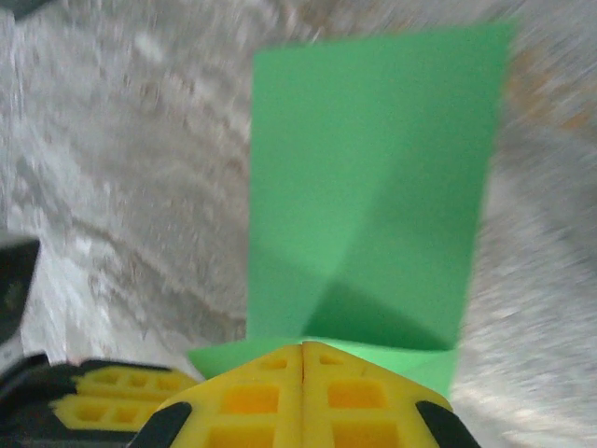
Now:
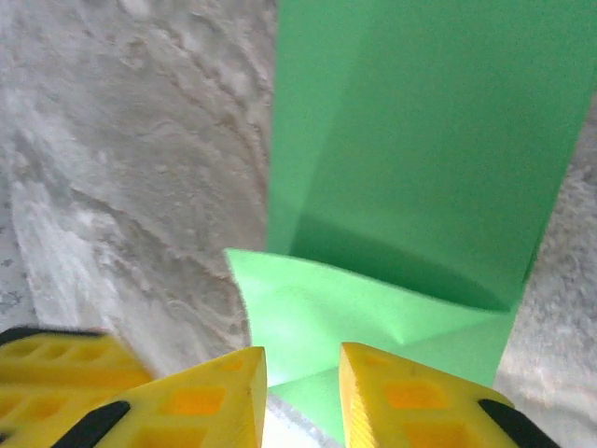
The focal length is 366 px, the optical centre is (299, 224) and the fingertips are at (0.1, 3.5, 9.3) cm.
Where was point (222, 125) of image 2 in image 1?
[228, 168]
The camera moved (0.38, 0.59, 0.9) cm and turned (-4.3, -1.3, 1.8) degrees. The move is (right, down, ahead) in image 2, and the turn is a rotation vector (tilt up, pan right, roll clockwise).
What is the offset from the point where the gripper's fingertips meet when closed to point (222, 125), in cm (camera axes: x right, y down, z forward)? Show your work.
Same point in image 1: (228, 168)
Lens distortion: small
Without the rotation = (228, 168) rotated by (4.3, 1.3, -1.8) degrees = (233, 142)
Parallax in y = 142 − 125 = 17 px
Pixels from centre = 142 − 224 = -82 px
Depth = (focal length × move down − pixels from centre × move ahead) / parallax = (366 × 0.59 − (-82) × 0.9) / 17 = (215.94 − (-73.8)) / 17 = 289.74 / 17 = 17.0 cm
Right of the camera = (x − centre x) × depth / focal length = (222 − 299) × 17.0 / 366 = -3.6 cm
Down from the camera = (y − centre y) × depth / focal length = (125 − 224) × 17.0 / 366 = -4.6 cm
From the fingertips = (right, down, depth) − fingertips = (-3.6, -4.6, 17.0) − (0.1, 3.5, 9.3) = (-3.7, -8.1, 7.7) cm
Is that point where the fingertips would close? no
